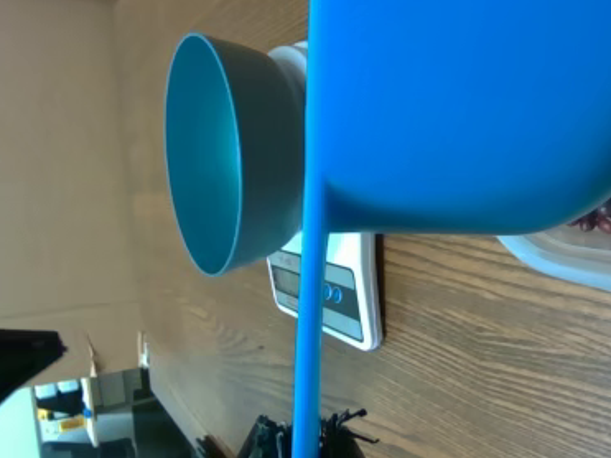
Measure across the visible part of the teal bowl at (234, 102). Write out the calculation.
True span ≈ 13.7 cm
Edges: (234, 45), (234, 267)
Span in the image = 267 − 45 = 222 px
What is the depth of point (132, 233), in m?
1.049
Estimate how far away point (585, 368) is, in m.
0.246
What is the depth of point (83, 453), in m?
3.384
